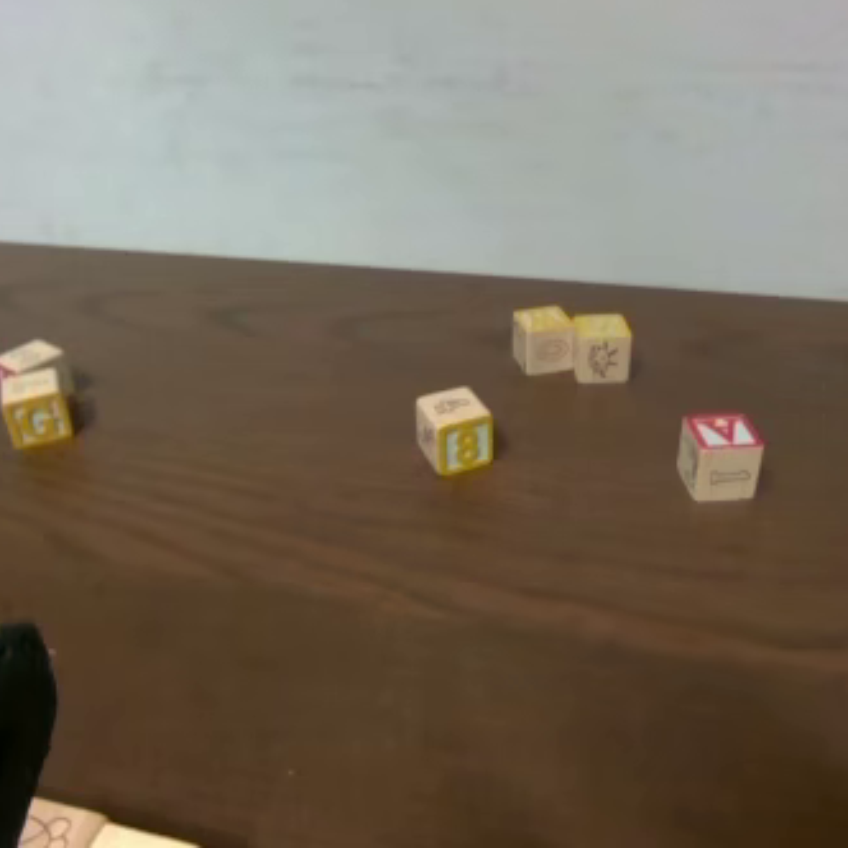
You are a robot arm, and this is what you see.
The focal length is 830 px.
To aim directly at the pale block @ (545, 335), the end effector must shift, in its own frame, down.
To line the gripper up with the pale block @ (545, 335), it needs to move 0.056 m right.
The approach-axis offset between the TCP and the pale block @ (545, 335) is 0.378 m.
